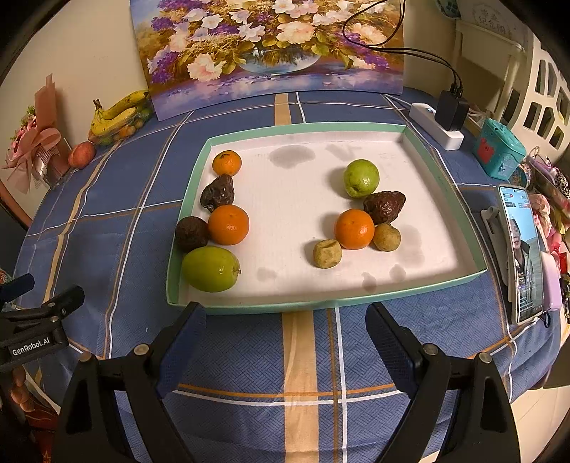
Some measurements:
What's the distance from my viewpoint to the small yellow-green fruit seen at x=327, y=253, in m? 0.172
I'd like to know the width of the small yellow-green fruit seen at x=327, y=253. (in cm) 2.4
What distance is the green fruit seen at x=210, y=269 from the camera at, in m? 0.161
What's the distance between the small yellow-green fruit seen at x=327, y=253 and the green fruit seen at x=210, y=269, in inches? 3.7
